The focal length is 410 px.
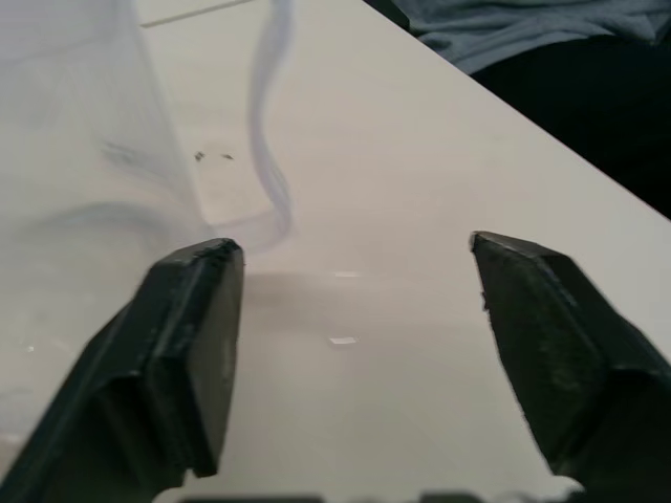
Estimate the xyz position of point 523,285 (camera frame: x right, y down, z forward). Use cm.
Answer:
(3.3, 0.6, 7.2)

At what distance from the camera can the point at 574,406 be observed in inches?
2.45

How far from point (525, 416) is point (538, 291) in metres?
0.024

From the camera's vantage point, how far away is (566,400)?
64 millimetres

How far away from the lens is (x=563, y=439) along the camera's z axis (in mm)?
65

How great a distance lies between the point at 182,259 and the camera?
75 mm

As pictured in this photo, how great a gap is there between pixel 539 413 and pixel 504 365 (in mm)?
14

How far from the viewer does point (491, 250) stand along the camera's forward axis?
0.294ft

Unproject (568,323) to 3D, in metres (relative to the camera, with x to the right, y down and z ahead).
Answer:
(0.035, 0.011, 0.062)

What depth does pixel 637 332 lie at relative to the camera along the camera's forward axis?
0.199 ft

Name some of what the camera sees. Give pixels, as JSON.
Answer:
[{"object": "cup", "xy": [73, 157]}]

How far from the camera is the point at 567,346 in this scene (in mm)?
62

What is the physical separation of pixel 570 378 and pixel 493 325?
28 mm

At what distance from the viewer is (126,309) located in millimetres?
66

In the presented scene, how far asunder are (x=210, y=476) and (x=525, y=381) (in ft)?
0.189
